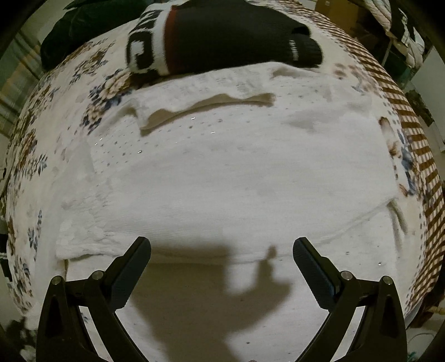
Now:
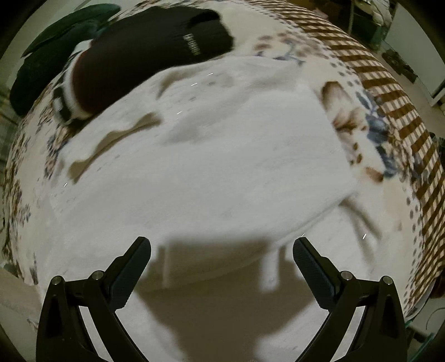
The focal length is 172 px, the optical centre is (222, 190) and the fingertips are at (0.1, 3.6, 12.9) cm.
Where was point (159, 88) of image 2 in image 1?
[271, 75]
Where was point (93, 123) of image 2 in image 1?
[187, 79]
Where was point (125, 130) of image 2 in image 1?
[237, 98]
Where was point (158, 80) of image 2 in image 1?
[273, 68]
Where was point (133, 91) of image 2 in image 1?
[245, 67]
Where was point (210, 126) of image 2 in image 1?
[321, 124]
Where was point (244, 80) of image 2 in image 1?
[340, 99]
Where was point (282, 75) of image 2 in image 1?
[362, 104]
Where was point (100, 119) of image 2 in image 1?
[200, 79]
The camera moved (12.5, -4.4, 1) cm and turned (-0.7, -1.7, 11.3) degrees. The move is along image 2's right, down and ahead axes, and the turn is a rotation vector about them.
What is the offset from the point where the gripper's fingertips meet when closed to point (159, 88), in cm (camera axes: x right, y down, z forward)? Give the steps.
In image 1: (271, 75)
Lens distortion: too large to triangulate
Depth by eye ≈ 18.6 cm
Right of the camera ≈ -8.2 cm
Down from the camera ≈ -13.4 cm
Offset = (right, down, depth) − fingertips = (-8.2, -13.4, 18.6) − (0.1, 3.6, 12.9) = (-8.3, -17.0, 5.7) cm
If I closed now, would that point be between the fingertips? no
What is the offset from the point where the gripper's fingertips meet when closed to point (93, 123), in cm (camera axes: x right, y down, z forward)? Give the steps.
In image 1: (187, 79)
Lens distortion: too large to triangulate
Depth by eye ≈ 19.3 cm
Right of the camera ≈ -19.8 cm
Down from the camera ≈ -10.2 cm
Offset = (right, down, depth) − fingertips = (-19.8, -10.2, 19.3) − (0.1, 3.6, 12.9) = (-19.9, -13.8, 6.4) cm
If I closed now, would that point be between the fingertips? no
